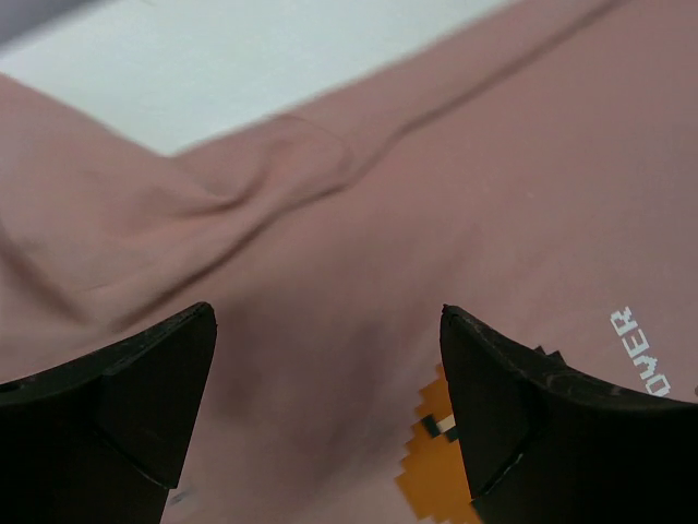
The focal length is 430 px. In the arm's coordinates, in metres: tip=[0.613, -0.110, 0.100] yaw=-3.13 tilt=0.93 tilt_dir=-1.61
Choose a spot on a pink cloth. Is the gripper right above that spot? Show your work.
Pink cloth: pixel (505, 177)
Where the gripper would land: (321, 304)
Offset right in the picture ≈ 0.098 m
Offset up in the picture ≈ 0.067 m
Picture right, in the arm's axes = (cos(yaw), sin(yaw)) = (cos(-3.13), sin(-3.13)) = (-1.000, -0.012)
Picture up, in the arm's axes = (-sin(yaw), cos(yaw)) = (0.012, -1.000)
Move = offset right × picture right + offset up × picture up = 0.098 × (-1.000, -0.012) + 0.067 × (0.012, -1.000) = (-0.097, -0.068) m
New position = tip + move = (0.613, -0.110) + (-0.097, -0.068) = (0.516, -0.178) m
Distance to move = √((-0.097)² + (-0.068)²) = 0.118 m
Lined up (within 0.02 m)? 0.118 ≥ 0.02, so no
